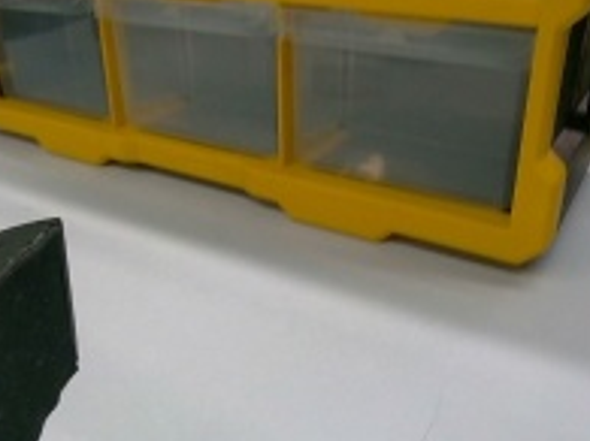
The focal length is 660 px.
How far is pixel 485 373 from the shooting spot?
0.761ft

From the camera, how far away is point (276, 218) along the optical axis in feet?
1.116

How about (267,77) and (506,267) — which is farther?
(267,77)

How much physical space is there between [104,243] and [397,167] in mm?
146

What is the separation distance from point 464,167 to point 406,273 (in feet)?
0.175

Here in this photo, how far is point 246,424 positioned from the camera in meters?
0.213

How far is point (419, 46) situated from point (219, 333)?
5.53 inches

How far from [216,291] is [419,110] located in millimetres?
119

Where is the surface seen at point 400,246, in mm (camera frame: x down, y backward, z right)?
(12, -314, 51)

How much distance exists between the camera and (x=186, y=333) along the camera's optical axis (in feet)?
0.838

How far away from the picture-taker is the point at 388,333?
25.3 cm

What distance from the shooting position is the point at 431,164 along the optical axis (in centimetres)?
29.9

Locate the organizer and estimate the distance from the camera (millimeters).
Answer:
[270,25], 301 millimeters

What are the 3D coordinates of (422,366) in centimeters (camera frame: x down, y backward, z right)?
(5.2, -23.6, 4.6)

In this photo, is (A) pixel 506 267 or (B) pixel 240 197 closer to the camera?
(A) pixel 506 267

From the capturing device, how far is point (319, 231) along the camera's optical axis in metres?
0.328

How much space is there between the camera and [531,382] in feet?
0.746

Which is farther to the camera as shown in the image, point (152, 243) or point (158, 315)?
point (152, 243)
